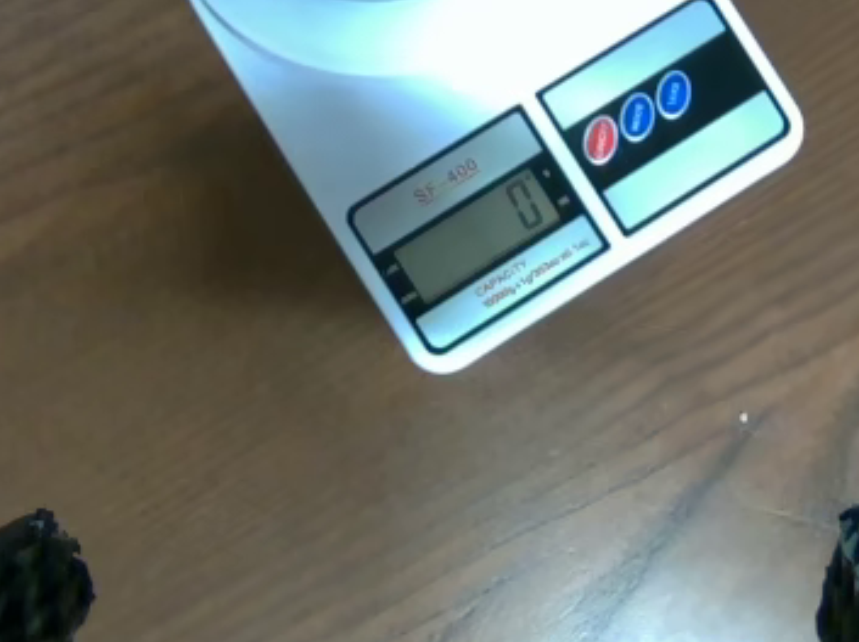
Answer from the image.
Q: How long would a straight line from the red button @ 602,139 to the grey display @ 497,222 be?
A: roughly 4.4 cm
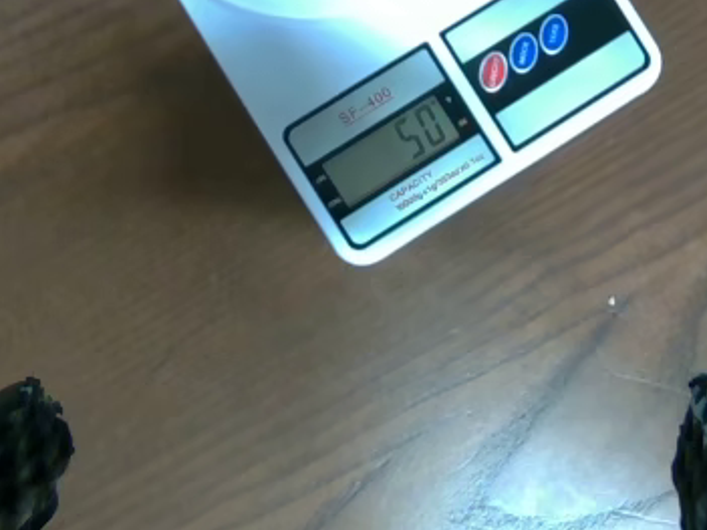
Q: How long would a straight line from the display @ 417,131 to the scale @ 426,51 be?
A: roughly 3.2 cm
